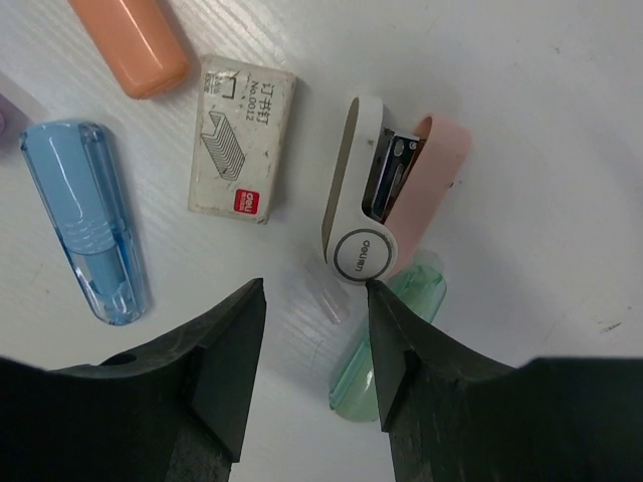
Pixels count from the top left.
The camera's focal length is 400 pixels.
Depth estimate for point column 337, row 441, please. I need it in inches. Approximately 8.3 in.
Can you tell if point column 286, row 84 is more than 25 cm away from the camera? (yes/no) no
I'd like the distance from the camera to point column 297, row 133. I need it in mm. It's 150 mm away.
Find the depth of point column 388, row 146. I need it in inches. 5.3 in.
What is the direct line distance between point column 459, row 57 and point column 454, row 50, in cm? ~0.3 cm
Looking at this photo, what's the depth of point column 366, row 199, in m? Somewhere near 0.140 m.
